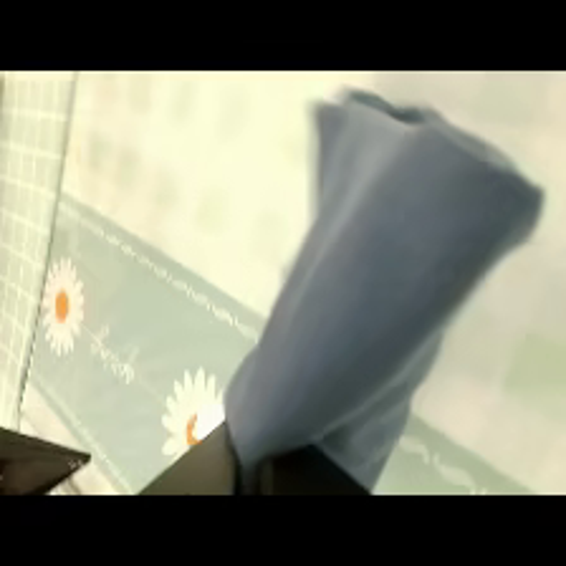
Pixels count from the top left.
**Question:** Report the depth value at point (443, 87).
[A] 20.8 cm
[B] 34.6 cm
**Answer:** B

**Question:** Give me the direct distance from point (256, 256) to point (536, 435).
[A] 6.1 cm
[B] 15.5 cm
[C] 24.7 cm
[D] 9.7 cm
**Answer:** C

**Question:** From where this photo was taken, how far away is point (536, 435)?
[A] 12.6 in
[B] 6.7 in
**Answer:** A

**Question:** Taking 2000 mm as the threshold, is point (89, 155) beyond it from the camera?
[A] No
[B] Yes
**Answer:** A

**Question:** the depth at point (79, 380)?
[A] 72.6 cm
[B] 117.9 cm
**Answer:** A

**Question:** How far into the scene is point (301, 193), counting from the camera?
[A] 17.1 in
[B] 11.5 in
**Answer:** A

